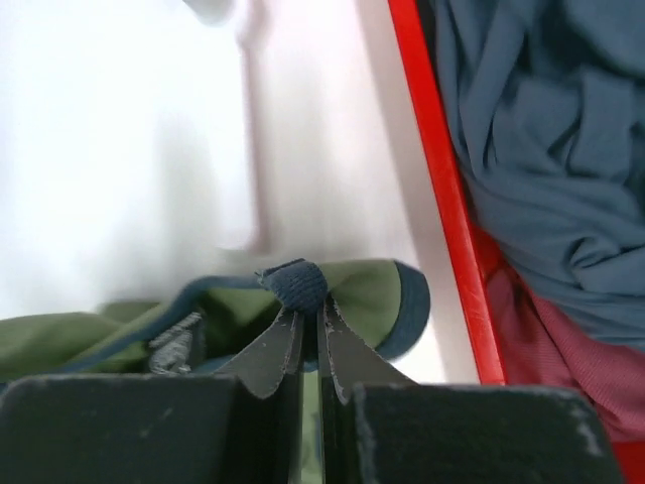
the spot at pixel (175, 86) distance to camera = 31.6 cm.
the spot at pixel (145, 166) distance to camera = 32.5 cm.
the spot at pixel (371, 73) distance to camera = 28.4 cm.
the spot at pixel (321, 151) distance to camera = 29.4 cm.
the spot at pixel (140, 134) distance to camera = 32.5 cm.
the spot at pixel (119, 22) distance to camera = 32.3 cm.
